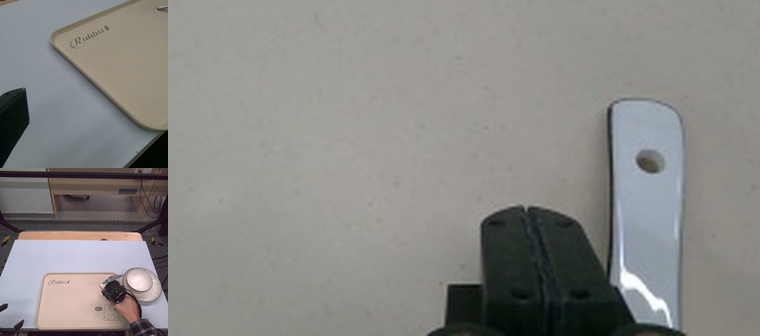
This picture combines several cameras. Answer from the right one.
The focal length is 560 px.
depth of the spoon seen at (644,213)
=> Roughly 13.1 cm.
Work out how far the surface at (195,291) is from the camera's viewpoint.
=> Roughly 13.1 cm.
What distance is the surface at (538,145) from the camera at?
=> Roughly 13.9 cm.
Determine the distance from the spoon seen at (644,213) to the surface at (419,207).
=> Roughly 5.3 cm.
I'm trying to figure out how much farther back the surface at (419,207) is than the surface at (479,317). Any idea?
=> Roughly 5.1 cm.
